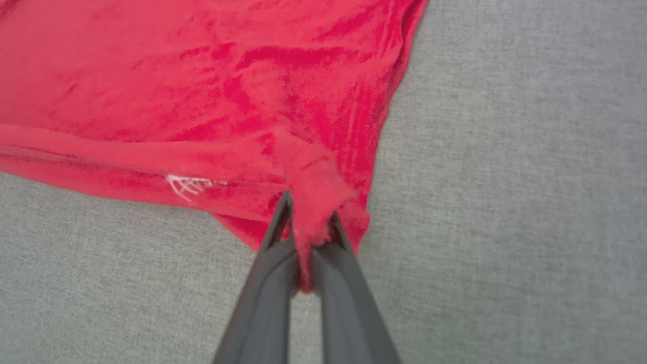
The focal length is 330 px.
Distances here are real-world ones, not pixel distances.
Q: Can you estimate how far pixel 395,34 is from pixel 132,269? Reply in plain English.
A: The straight-line distance between pixel 132,269 and pixel 395,34 is 19.6 cm.
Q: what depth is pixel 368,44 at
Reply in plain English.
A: Looking through the camera, pixel 368,44 is about 19.2 cm away.
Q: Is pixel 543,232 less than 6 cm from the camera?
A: no
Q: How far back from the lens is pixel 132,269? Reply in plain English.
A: Pixel 132,269 sits 17.6 cm from the camera.
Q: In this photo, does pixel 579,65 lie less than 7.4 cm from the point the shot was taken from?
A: no
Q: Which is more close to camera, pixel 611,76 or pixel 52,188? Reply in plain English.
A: Looking at pixel 611,76 and pixel 52,188, the camera sits closer to pixel 611,76.
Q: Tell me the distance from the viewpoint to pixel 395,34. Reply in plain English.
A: The distance from the camera to pixel 395,34 is 18.8 cm.
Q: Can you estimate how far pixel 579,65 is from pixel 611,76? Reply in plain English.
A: From pixel 611,76 to pixel 579,65 it is 1.6 cm.
